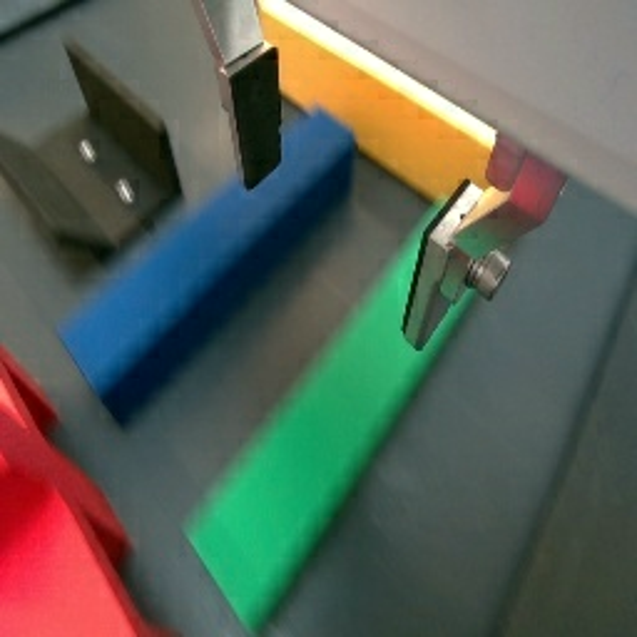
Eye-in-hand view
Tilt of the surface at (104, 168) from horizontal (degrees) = 0 deg
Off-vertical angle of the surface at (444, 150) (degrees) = 0 deg
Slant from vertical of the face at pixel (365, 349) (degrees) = 89 deg
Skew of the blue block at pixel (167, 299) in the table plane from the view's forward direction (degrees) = 40 deg
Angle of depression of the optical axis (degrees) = 56 deg
